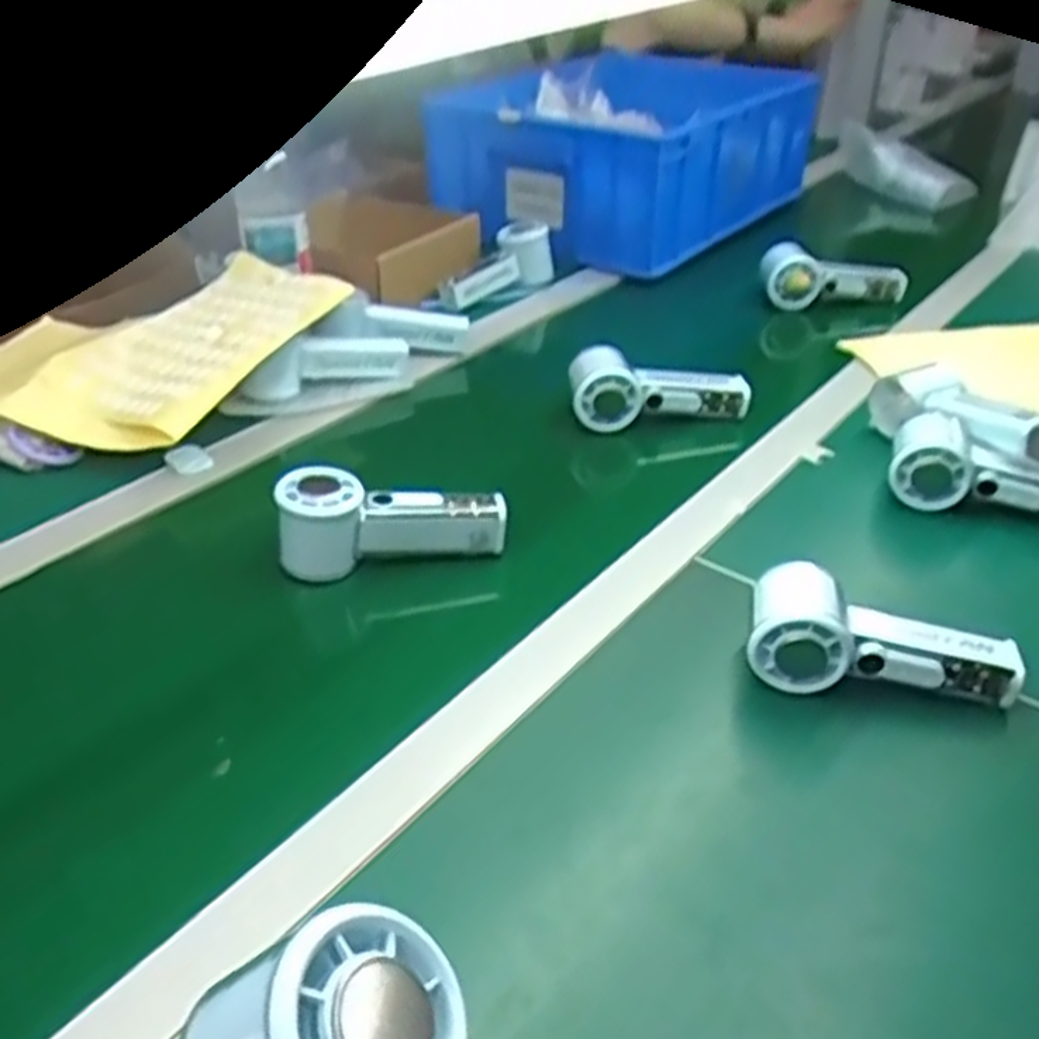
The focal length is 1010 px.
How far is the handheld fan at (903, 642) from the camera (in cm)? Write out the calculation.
Opposite edges: (746, 641), (1024, 662)
Physical span ≈ 15.9 cm
Apparent span = √((1024 - 746)² + (662 - 641)²) = 279 px
Distance from the camera = focal length · physical span / apparent span = 1010 · 15.9 / 279 = 57.6 cm
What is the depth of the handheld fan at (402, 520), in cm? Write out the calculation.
Opposite edges: (278, 524), (506, 524)
Physical span ≈ 15.6 cm
Apparent span = 506 - 278 = 228 px
Distance from the camera = focal length · physical span / apparent span = 1010 · 15.6 / 228 = 69.1 cm
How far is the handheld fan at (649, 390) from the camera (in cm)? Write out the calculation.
Opposite edges: (571, 401), (747, 381)
Physical span ≈ 15.1 cm
Apparent span = √((747 - 571)² + (401 - 381)²) = 177 px
Distance from the camera = focal length · physical span / apparent span = 1010 · 15.1 / 177 = 86.2 cm
